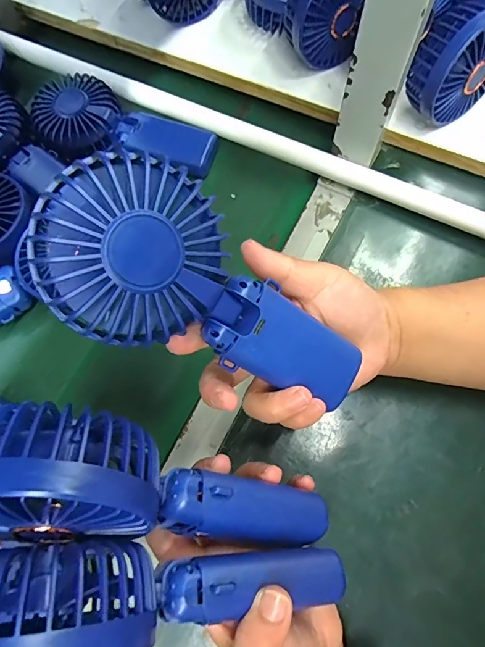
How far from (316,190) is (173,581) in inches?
13.45

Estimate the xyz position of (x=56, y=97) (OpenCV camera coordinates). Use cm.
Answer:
(-17.8, -21.7, 40.8)

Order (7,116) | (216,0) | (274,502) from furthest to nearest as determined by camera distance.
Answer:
(216,0) → (7,116) → (274,502)

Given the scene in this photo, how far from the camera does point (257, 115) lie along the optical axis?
44.4 centimetres

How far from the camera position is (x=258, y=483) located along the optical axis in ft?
0.749

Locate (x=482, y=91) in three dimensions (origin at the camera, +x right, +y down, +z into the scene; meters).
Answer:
(0.214, -0.208, 0.381)

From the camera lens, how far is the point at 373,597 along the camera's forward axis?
29.5cm

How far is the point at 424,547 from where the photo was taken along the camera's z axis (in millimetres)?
303

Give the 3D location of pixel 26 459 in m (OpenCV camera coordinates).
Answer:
(-0.078, 0.049, 0.153)

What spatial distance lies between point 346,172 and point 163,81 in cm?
23.9

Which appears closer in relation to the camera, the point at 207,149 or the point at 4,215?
the point at 4,215

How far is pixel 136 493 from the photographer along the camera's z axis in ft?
0.561

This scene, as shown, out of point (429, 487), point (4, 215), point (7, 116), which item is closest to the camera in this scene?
point (429, 487)

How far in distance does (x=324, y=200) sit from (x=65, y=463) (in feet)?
1.089

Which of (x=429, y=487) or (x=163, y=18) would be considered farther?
(x=163, y=18)

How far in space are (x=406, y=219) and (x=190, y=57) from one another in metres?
0.273

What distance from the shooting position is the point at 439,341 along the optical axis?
0.275 meters

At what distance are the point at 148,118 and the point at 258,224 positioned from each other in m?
0.149

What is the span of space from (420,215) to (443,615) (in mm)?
312

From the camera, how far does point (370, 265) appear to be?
1.219 ft

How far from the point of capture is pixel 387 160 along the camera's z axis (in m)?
0.410

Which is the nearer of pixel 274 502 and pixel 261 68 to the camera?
pixel 274 502

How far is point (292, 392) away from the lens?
229 mm
